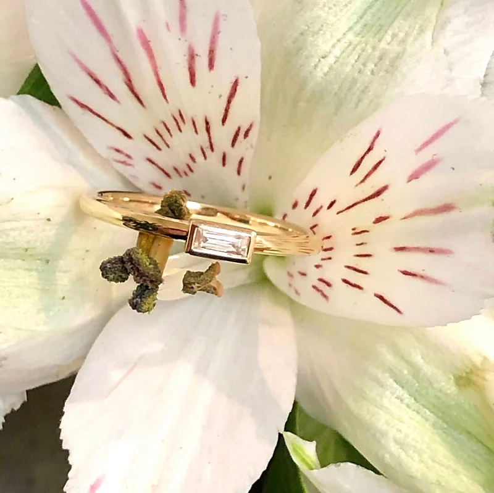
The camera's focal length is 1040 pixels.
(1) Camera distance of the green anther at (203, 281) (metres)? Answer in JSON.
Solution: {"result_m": 0.086}
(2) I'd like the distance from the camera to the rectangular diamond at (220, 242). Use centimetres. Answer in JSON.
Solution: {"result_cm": 8.1}
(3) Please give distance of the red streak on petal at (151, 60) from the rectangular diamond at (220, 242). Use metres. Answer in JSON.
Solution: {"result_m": 0.015}
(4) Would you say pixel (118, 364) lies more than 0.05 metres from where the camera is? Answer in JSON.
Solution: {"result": true}
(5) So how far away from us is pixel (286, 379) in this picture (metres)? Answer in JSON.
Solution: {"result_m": 0.086}
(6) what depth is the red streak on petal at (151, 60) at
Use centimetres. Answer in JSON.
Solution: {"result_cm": 7.9}
